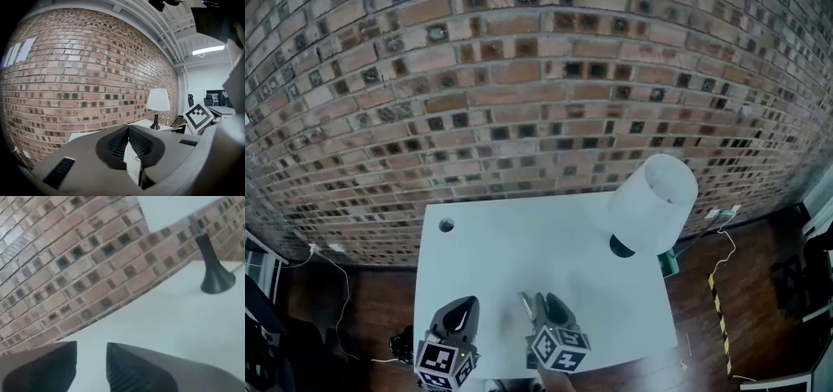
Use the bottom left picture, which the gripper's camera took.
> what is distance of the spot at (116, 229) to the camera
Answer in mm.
432 mm
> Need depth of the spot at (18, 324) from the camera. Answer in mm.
445 mm
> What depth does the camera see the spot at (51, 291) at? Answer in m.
0.442 m
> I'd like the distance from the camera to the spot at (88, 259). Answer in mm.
441 mm
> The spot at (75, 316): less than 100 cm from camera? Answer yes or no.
yes
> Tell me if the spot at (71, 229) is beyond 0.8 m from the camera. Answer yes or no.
no
